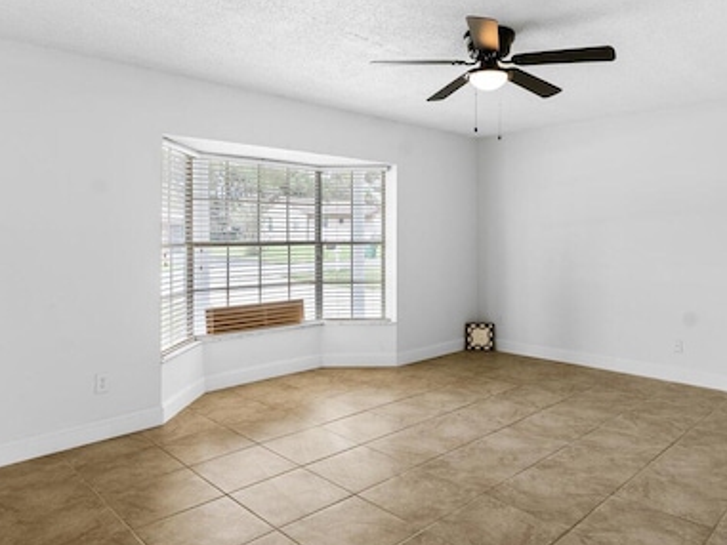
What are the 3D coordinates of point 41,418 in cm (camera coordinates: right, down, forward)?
(-210, 94, 380)

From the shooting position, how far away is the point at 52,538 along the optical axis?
9.20 feet

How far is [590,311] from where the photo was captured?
593 centimetres

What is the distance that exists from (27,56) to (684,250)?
18.5ft

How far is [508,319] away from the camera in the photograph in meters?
6.73

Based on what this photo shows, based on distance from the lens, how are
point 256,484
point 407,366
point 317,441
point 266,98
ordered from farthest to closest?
point 407,366, point 266,98, point 317,441, point 256,484

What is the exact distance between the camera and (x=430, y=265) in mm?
6386

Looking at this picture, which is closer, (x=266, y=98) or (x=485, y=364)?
(x=266, y=98)

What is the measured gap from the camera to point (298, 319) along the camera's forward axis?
5978mm

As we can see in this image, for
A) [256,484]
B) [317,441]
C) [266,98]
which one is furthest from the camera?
[266,98]

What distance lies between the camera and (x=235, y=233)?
546 centimetres

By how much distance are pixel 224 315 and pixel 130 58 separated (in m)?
2.47

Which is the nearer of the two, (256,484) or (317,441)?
(256,484)

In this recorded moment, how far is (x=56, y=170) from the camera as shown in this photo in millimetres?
3770

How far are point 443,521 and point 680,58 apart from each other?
3.42m

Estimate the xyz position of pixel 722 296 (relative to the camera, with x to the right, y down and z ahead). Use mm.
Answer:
(3330, 213, 4971)

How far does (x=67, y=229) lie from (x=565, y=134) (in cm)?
494

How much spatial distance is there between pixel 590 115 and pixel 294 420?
4.19m

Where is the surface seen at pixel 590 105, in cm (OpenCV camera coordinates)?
(221, -163, 513)

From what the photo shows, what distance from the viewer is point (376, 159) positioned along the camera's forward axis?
580cm

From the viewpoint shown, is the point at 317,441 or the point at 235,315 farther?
the point at 235,315

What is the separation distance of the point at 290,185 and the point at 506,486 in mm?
3742

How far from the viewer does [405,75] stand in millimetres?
4154
